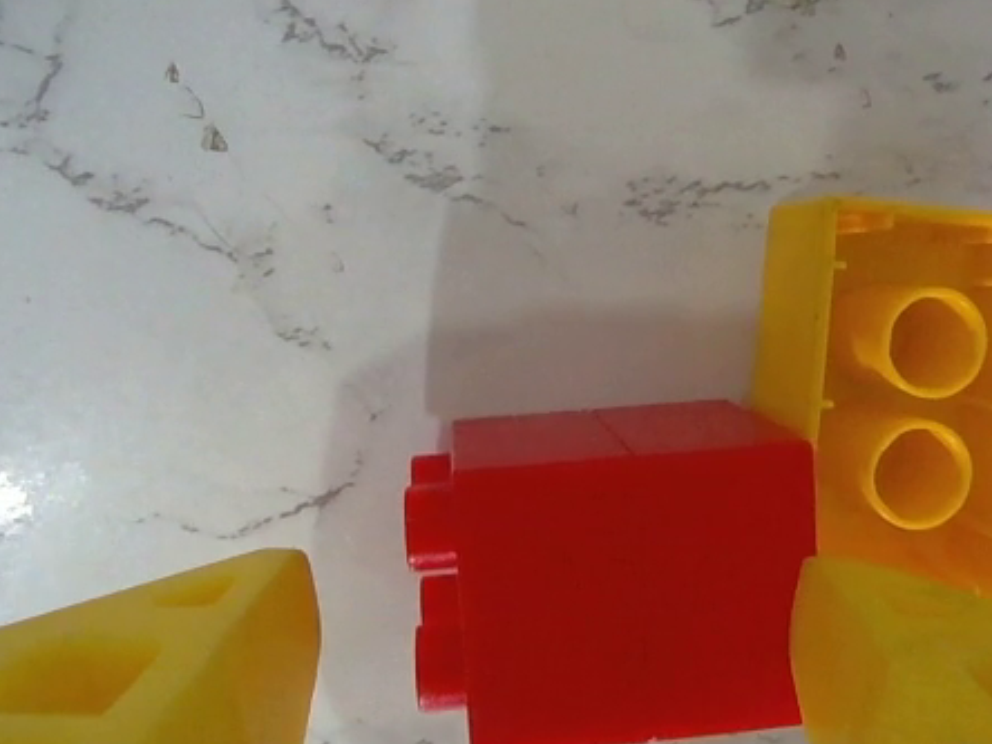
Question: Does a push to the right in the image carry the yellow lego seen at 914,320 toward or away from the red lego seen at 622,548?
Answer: Away from

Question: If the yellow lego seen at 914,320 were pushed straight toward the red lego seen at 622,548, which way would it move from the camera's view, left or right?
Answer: Left

